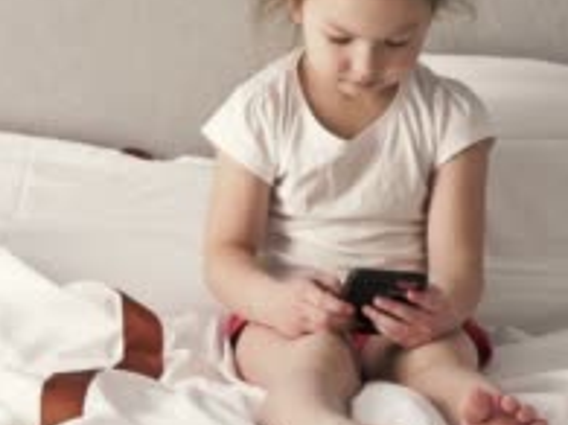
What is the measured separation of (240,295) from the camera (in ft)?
7.40

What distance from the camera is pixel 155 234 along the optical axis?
2.50m

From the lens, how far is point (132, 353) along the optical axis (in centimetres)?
219

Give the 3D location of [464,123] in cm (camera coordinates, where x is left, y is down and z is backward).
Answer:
(-21, -11, -233)

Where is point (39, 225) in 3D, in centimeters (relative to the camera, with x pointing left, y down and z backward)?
(31, 2, -251)

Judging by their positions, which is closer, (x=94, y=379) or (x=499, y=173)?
(x=94, y=379)

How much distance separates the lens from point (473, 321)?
2.34 m

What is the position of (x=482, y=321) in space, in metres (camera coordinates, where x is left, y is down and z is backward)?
(-0.25, 0.14, -2.50)

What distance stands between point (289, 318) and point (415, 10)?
376mm

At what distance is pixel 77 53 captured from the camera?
107 inches

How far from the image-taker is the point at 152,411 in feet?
6.48

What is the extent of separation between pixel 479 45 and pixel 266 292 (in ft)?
2.09

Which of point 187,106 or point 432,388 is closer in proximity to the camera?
point 432,388

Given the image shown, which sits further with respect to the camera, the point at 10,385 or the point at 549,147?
the point at 549,147

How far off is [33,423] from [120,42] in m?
0.85

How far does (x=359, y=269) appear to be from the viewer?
221 cm

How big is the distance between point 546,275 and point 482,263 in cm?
23

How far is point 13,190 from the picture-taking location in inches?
101

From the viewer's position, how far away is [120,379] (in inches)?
79.3

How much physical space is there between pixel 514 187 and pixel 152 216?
47 centimetres

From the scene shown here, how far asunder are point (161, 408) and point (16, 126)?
847 millimetres
